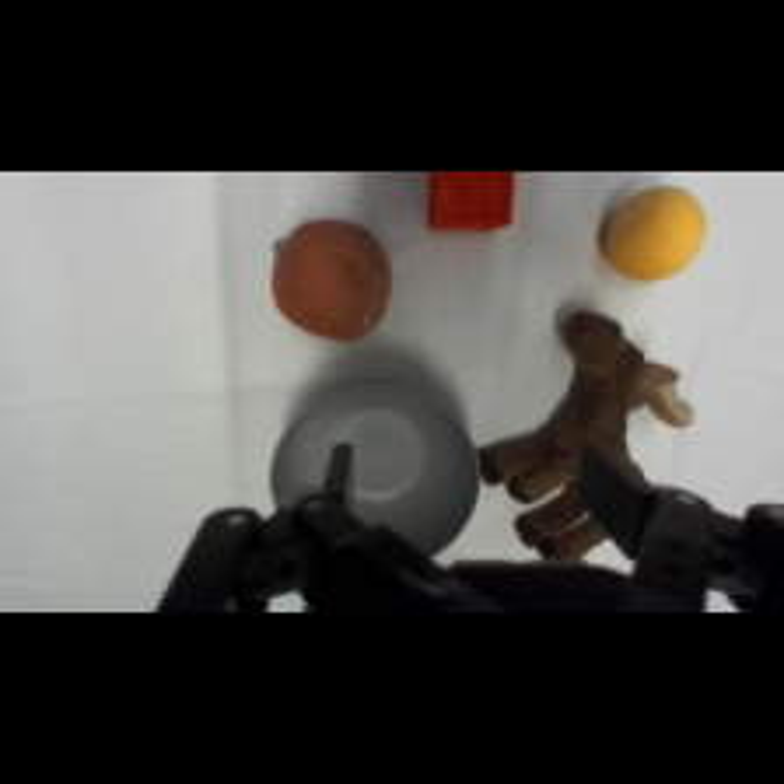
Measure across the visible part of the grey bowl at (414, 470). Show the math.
True size ≈ 17.0 cm
Edge pixels: (292, 430), (478, 492)
Size in the image = √((478 − 292)² + (492 − 430)²) = 196 px
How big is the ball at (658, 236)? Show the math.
True size ≈ 6.6 cm
Edge pixels: (625, 203), (687, 265)
Size in the image = √((687 − 625)² + (265 − 203)²) = 88 px
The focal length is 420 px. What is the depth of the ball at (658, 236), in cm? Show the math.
Distance = focal length × true size / size in the image = 420 × 6.6 / 88 = 31.5 cm
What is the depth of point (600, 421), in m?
0.356
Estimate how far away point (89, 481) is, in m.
0.419
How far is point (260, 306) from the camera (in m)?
0.371
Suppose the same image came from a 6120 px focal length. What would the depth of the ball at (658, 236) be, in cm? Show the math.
Distance = focal length × true size / size in the image = 6120 × 6.6 / 88 = 459.0 cm
